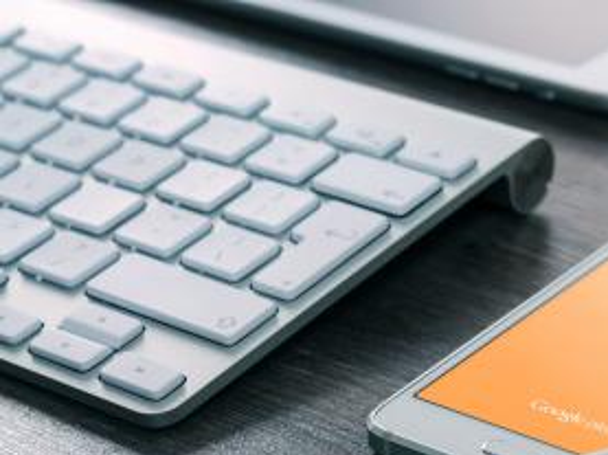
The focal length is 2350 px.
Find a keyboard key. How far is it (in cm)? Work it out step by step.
Position in the image: (183, 300)
Endpoints: (97, 278), (264, 322)
Size in the image = sqrt((264 - 97)^2 + (322 - 278)^2) = 173 px
Physical size ≈ 3.6 cm
Depth = focal length * physical size / size in the image = 2350 * 3.6 / 173 = 48.9 cm
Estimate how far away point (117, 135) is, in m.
0.56
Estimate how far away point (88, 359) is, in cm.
48.1
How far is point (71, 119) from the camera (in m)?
0.57
